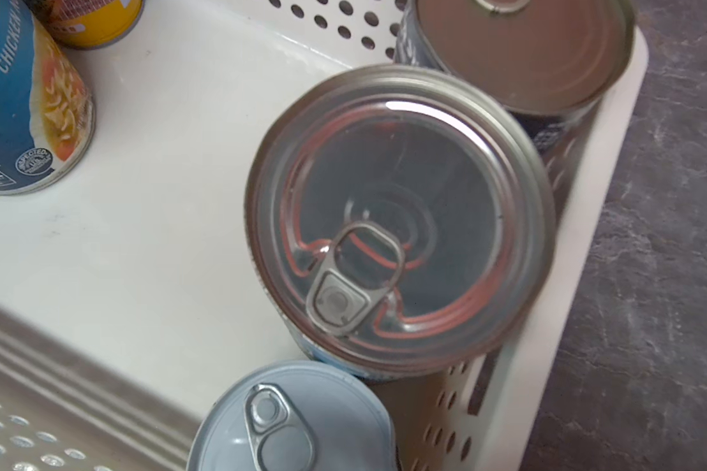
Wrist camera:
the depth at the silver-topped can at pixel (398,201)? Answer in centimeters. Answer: Approx. 12.4 centimeters
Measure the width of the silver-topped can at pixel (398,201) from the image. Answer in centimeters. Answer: Approx. 8.4 centimeters
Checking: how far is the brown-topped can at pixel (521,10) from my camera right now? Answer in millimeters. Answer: Approx. 142 millimeters
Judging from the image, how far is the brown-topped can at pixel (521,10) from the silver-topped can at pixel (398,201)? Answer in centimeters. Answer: Approx. 7.8 centimeters
